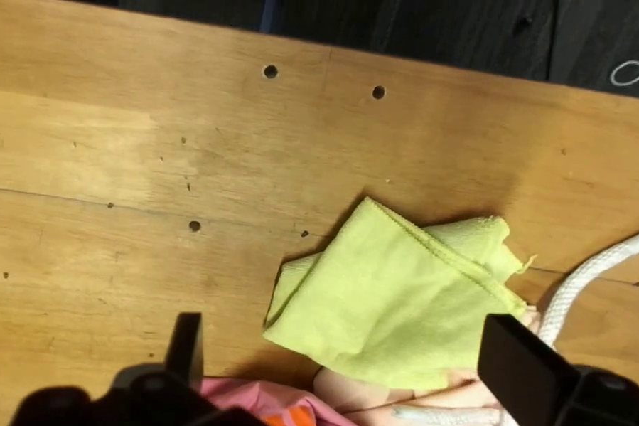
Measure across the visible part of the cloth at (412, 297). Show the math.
Real size ≈ 19.0 cm
Endpoints: (278, 277), (520, 314)
Apparent size = √((520 − 278)² + (314 − 277)²) = 245 px
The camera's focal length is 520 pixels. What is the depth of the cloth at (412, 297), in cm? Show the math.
Distance from the camera = focal length × real size / apparent size = 520 × 19.0 / 245 = 40.3 cm
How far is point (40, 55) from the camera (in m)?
0.373
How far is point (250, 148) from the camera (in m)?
0.401
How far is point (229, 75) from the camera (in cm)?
37.9
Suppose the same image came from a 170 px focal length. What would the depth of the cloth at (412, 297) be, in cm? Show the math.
Distance from the camera = focal length × real size / apparent size = 170 × 19.0 / 245 = 13.2 cm
